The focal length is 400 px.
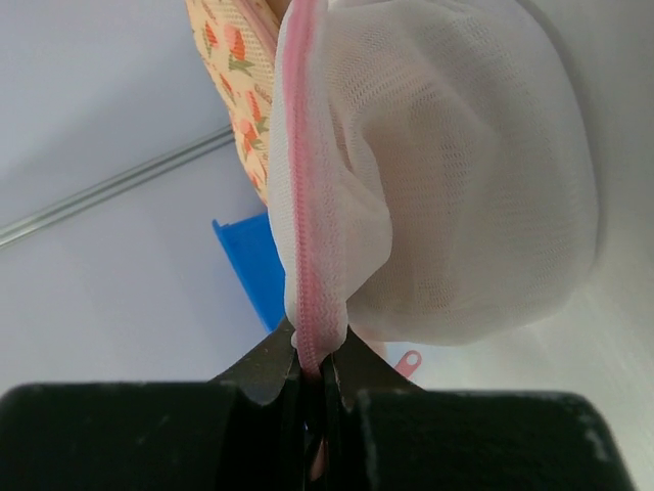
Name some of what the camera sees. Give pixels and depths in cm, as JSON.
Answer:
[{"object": "pink zipper", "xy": [301, 204], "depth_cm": 9.2}, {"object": "laundry bag", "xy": [460, 185], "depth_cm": 13.6}]

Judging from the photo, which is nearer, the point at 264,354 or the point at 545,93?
the point at 264,354

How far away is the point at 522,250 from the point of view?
13.6 cm

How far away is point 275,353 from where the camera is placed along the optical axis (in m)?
0.091

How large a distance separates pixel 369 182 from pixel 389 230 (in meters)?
0.016

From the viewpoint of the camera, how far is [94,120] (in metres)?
0.618

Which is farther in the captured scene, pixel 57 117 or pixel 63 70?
pixel 57 117

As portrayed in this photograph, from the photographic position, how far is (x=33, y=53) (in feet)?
1.477

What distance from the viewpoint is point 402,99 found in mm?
127

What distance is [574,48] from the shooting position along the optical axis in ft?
0.342

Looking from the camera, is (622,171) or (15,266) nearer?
(622,171)

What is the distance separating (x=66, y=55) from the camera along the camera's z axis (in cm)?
47.6

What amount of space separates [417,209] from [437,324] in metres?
0.044

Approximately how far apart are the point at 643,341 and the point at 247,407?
14.2 centimetres

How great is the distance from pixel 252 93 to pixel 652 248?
243 mm

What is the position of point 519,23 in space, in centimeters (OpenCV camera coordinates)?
(5.8, -6.8, 11.9)

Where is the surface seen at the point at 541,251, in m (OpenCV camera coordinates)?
(0.072, 0.001, 0.134)

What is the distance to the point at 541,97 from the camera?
12.0 centimetres
